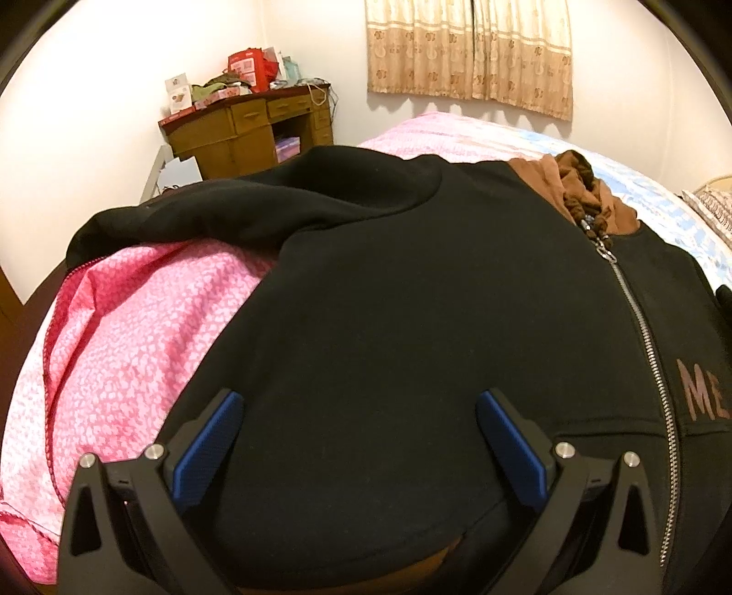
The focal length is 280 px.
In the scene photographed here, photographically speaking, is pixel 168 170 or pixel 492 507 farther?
pixel 168 170

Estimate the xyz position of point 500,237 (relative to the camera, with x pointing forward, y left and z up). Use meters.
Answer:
(0.160, -0.091, 0.048)

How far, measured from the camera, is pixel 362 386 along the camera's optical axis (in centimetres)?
9.6

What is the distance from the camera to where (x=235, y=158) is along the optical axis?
1.114 m

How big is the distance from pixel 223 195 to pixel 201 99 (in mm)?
1385

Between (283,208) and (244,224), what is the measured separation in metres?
0.028

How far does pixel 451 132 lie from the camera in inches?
22.66

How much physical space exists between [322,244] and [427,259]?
56 millimetres

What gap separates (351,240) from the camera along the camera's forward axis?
0.147 meters

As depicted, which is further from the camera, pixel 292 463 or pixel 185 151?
pixel 185 151

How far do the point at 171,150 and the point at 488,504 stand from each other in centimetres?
187.1

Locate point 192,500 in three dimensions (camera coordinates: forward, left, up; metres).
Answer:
(0.055, 0.047, -0.053)

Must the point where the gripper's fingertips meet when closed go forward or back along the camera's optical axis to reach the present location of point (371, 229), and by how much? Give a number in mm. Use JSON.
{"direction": "forward", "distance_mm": 23}

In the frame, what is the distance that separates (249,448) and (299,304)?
6.3 centimetres

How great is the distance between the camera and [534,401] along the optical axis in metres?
0.089

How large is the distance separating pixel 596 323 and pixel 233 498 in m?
0.186

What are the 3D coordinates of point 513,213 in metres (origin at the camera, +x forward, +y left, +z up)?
(0.187, -0.120, 0.077)

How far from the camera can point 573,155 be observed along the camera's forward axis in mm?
269

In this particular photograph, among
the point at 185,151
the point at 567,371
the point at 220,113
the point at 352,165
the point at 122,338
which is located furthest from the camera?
the point at 185,151

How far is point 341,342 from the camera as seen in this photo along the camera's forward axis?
107mm

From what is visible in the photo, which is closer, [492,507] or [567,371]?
[492,507]

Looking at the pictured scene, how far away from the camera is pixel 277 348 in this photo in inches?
4.14

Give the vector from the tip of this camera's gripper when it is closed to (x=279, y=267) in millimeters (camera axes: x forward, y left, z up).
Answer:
(6, 41, 57)

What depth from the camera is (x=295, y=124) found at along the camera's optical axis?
158.1 centimetres

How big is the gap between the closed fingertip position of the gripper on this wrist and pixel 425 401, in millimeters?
44

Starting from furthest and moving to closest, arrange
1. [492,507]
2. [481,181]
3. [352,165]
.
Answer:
[481,181]
[352,165]
[492,507]

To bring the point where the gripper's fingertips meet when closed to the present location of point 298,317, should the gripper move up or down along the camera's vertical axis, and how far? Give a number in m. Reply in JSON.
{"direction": "up", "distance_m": 0.032}
